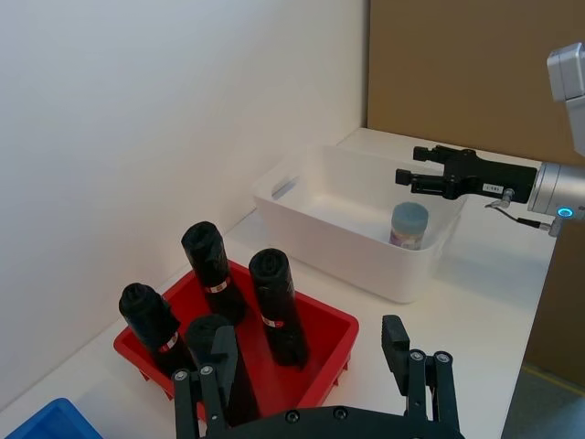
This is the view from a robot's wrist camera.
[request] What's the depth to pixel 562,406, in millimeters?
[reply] About 1024 millimeters.
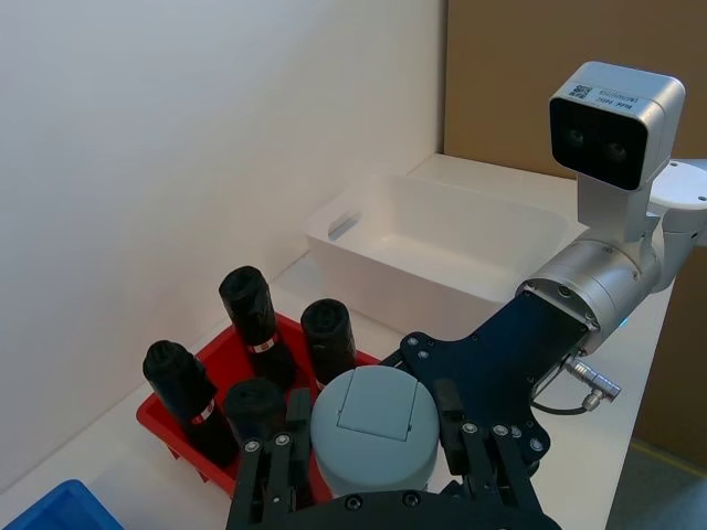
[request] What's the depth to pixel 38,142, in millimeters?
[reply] About 379 millimeters.
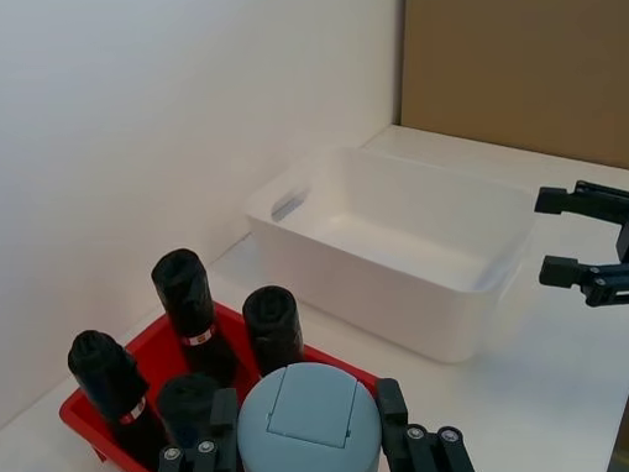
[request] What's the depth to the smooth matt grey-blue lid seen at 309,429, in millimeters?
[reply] About 167 millimeters.
